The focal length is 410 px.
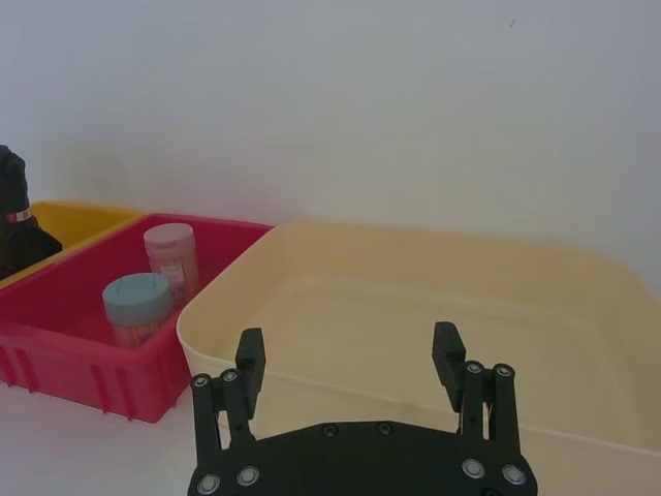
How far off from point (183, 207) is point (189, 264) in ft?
0.43

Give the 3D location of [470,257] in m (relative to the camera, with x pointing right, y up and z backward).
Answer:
(0.148, -0.010, -0.435)

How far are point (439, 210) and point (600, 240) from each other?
157 millimetres

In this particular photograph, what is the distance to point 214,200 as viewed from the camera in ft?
1.69

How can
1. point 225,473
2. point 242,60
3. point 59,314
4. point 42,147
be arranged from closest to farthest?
point 225,473, point 59,314, point 242,60, point 42,147

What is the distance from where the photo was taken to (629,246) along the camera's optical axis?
393mm

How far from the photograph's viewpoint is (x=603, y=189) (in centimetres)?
37.0

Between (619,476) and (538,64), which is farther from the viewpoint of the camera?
(538,64)

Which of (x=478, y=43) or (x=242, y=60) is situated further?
(x=242, y=60)

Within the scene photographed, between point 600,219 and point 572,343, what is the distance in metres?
0.12

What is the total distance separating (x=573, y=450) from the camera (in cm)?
19.3

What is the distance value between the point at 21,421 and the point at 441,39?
463mm

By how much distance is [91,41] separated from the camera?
0.46m

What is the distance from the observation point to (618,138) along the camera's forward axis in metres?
0.35

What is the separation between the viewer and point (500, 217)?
41.2cm

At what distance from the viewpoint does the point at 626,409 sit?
0.31 metres

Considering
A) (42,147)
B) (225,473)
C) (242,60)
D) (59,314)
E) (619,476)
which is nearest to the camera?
(225,473)

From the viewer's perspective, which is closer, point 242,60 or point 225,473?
point 225,473

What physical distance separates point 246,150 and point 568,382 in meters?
0.40

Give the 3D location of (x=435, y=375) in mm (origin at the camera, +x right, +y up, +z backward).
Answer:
(90, -111, -353)

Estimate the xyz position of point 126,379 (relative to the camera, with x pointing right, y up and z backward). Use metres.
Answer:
(-0.144, -0.092, -0.281)

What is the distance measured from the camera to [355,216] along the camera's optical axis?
46.6 centimetres

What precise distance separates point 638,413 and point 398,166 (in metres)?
0.29
